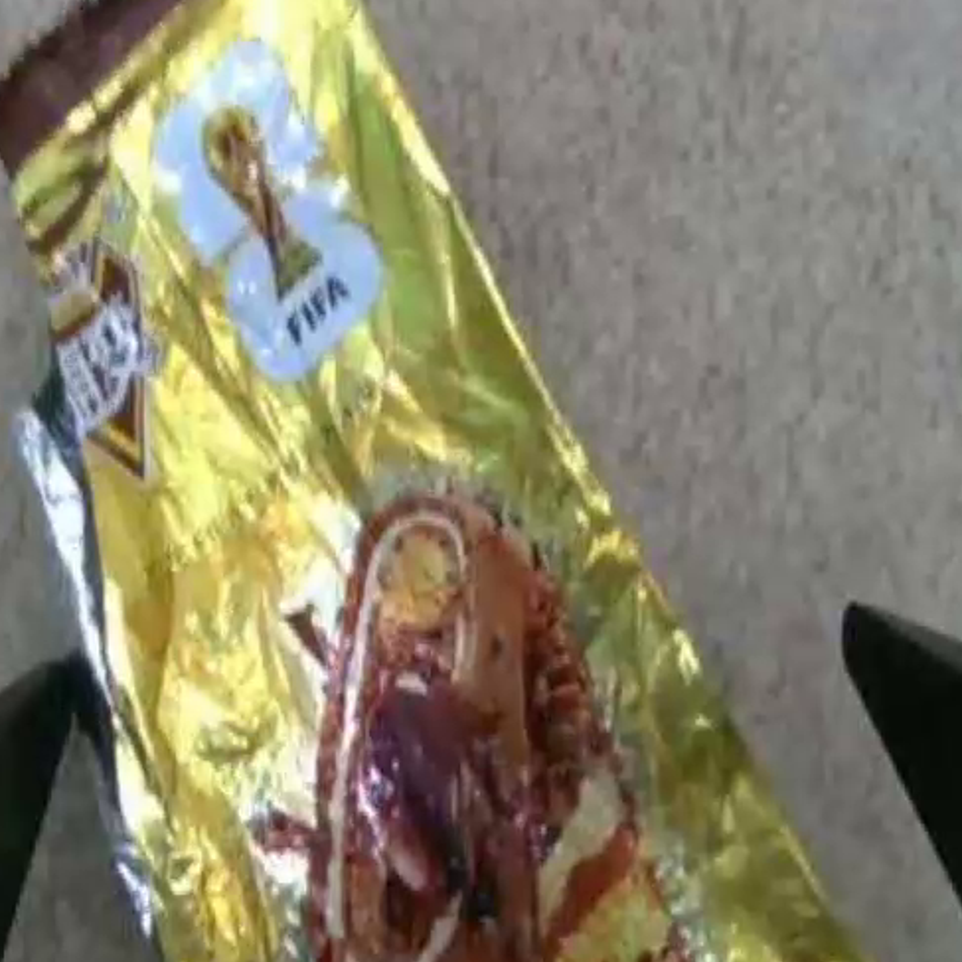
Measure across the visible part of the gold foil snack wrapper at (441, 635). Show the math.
Physical size: about 6.9 cm
Edge pixels: (111, 810), (630, 536)
Size in pixels = sqrt((630 - 111)^2 + (810 - 536)^2) = 587 px
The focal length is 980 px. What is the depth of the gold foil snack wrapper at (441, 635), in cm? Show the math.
Depth = focal length * physical size / size in pixels = 980 * 6.9 / 587 = 11.5 cm
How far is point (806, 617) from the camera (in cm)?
14.2
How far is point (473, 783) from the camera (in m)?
0.118
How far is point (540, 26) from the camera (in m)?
0.156
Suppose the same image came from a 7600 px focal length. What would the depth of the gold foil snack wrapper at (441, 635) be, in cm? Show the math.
Depth = focal length * physical size / size in pixels = 7600 * 6.9 / 587 = 89.3 cm
